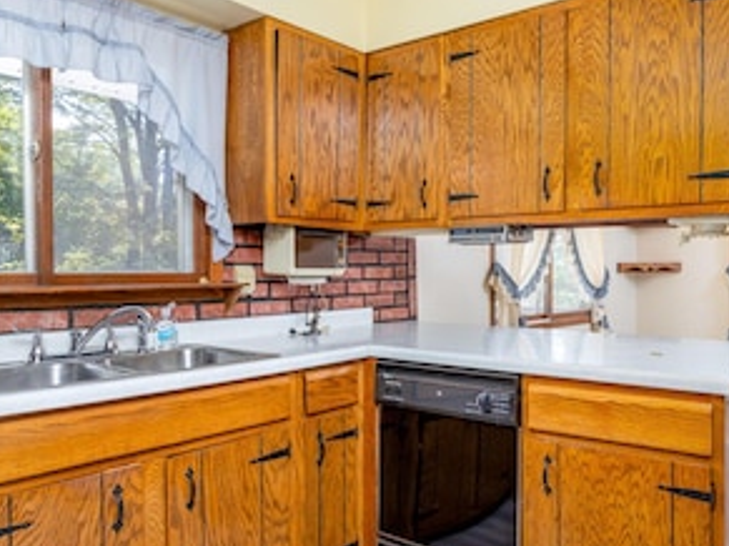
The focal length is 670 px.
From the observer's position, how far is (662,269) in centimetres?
560

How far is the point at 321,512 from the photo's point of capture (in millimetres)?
2395

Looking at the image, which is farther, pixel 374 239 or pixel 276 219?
pixel 374 239

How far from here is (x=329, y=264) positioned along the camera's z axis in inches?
117

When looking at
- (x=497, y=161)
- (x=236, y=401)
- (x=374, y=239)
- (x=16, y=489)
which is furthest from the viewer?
(x=374, y=239)

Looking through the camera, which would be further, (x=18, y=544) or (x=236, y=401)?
(x=236, y=401)

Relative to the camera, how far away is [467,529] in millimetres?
2196

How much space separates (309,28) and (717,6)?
63.2 inches

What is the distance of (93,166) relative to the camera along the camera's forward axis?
8.57 ft

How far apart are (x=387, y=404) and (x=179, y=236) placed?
1070 mm

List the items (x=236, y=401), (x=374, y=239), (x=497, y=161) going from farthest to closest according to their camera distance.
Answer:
(x=374, y=239)
(x=497, y=161)
(x=236, y=401)

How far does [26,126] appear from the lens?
8.10ft

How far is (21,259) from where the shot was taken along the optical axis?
2.46 meters

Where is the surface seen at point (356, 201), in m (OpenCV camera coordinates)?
(-0.01, -0.31, 2.99)

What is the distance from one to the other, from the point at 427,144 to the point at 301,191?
1.76 ft

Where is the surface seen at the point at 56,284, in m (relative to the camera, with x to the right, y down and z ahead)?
(-0.99, 0.04, 2.50)

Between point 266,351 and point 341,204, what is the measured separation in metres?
0.77

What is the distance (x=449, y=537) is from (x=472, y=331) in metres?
0.90

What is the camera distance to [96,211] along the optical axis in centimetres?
261

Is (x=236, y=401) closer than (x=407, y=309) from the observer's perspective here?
Yes

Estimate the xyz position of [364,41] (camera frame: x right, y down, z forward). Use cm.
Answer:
(3, -103, 306)

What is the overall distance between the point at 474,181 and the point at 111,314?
134 centimetres

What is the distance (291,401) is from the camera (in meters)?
2.30
